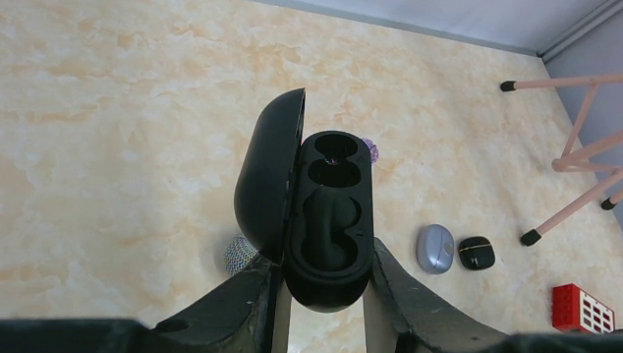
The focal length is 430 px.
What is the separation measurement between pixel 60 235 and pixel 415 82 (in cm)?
52.6

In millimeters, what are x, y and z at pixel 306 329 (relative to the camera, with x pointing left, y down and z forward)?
(5, 154, 421)

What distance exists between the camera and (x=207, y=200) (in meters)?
0.431

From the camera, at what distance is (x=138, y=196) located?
40.1cm

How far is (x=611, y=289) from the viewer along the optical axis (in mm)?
697

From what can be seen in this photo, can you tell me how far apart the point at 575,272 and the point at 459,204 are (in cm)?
25.4

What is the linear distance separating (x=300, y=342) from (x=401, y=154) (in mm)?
294

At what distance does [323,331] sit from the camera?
1.403ft

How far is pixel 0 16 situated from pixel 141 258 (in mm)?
267

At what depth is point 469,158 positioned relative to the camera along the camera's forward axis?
65.7cm

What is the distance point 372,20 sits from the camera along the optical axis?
70.5 cm

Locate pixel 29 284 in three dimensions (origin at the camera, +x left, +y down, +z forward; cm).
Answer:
(22.1, 8.5, 33.4)

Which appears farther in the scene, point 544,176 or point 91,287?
point 544,176

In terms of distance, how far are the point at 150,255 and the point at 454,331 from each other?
360 millimetres

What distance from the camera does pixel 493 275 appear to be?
576mm

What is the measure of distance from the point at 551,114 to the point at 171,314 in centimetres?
80.8

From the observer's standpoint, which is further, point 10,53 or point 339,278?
point 10,53

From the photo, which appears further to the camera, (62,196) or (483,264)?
(483,264)

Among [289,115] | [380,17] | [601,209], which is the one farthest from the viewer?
[601,209]

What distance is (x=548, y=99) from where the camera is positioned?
86.3 centimetres

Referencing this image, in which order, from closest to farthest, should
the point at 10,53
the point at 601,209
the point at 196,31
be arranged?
the point at 10,53
the point at 196,31
the point at 601,209

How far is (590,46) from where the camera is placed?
87.9cm

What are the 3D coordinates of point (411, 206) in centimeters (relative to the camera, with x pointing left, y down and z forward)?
(-13.2, 4.1, 55.7)
